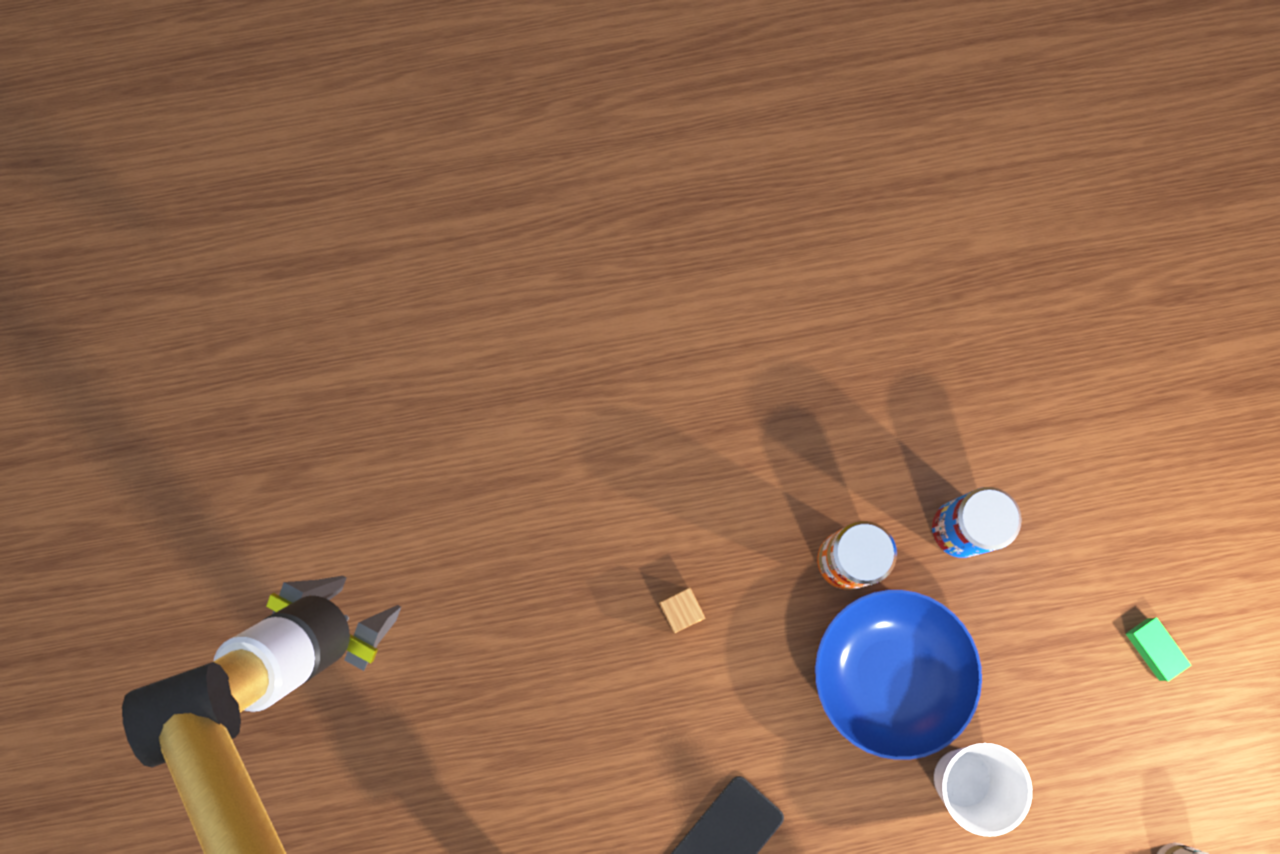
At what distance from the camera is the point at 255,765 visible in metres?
1.31

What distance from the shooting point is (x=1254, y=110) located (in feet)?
4.75

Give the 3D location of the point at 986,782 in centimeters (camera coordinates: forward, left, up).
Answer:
(130.2, -38.0, -39.0)

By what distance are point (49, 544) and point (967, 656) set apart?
1.04 m

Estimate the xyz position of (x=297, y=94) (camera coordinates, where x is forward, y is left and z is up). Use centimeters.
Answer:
(145.3, 41.9, 40.7)

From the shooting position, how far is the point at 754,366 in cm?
139.1

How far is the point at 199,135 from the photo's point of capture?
1.44 metres

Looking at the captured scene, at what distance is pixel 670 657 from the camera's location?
1330mm

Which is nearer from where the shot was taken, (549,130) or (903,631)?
(903,631)

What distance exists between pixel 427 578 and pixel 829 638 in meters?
0.46

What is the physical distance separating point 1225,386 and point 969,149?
40.9cm

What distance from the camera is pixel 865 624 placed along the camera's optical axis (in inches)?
52.19

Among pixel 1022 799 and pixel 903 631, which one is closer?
pixel 1022 799

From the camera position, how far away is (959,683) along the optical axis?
130.2 centimetres

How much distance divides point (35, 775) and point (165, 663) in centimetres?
18.1

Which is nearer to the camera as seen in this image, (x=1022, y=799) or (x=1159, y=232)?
(x=1022, y=799)

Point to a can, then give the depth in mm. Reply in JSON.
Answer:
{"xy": [857, 555], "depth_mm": 1229}

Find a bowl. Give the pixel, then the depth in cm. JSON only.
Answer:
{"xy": [898, 674], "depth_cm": 132.3}

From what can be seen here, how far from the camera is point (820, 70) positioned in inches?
57.40
